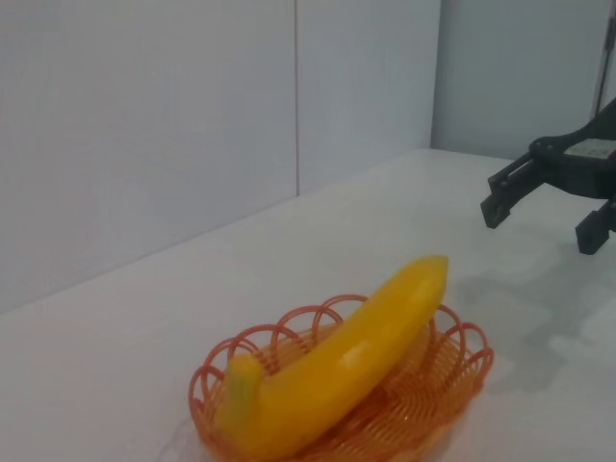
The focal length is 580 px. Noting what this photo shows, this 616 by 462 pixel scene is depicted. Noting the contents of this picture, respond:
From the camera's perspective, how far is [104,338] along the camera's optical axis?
1.421 ft

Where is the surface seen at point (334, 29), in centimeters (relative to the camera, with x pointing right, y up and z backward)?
(3.9, 24.1, -69.6)

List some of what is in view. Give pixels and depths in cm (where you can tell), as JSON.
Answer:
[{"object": "banana", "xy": [346, 361]}, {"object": "basket", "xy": [464, 359], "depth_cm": 37.5}]

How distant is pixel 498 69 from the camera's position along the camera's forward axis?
89.1 cm

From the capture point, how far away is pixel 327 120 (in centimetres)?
73.2

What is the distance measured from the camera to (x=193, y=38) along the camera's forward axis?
0.536 meters

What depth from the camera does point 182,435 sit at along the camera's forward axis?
335mm

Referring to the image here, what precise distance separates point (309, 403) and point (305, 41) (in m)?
0.471

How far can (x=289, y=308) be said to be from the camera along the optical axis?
470 millimetres

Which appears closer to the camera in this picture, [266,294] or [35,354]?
[35,354]

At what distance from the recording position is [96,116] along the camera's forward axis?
479 mm

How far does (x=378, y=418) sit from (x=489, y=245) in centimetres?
30.1

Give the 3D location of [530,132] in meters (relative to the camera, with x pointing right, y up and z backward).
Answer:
(0.345, 0.153, -0.889)

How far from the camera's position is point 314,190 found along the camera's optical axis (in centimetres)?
75.0

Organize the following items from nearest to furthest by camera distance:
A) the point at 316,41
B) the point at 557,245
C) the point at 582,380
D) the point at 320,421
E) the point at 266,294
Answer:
1. the point at 320,421
2. the point at 582,380
3. the point at 266,294
4. the point at 557,245
5. the point at 316,41

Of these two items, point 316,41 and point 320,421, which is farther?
point 316,41

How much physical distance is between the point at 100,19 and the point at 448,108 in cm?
63.6

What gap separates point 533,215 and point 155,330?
0.442 meters
